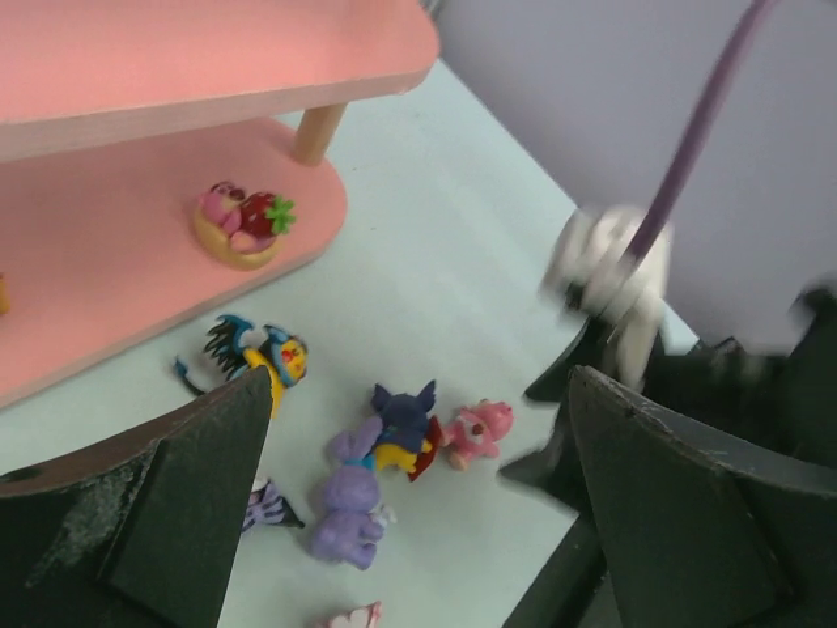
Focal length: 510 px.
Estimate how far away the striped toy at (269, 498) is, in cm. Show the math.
True span ≈ 2.4 cm
Opposite edges: (268, 479), (272, 525)
Span in pixels = √((272 - 268)² + (525 - 479)²) = 46 px
Depth = focal length · true span / span in pixels = 510 · 2.4 / 46 = 26.6 cm
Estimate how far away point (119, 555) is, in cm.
7.6
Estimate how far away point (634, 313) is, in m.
0.205
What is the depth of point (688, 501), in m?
0.082
